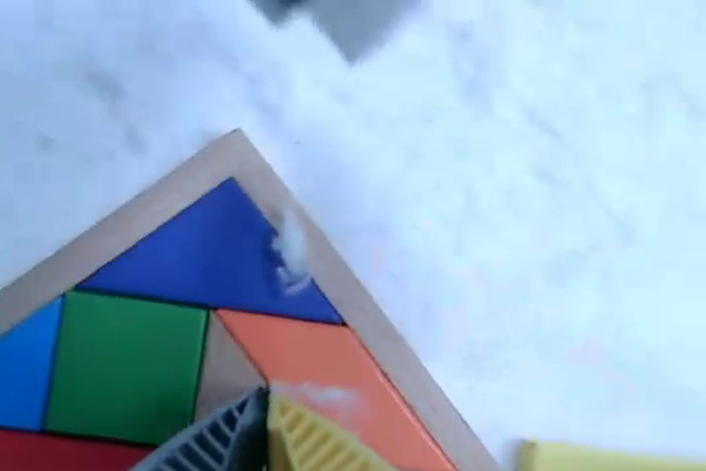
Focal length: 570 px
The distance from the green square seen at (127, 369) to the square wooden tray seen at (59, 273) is 3 cm.
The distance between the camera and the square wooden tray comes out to 15 cm.
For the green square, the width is 4 cm.
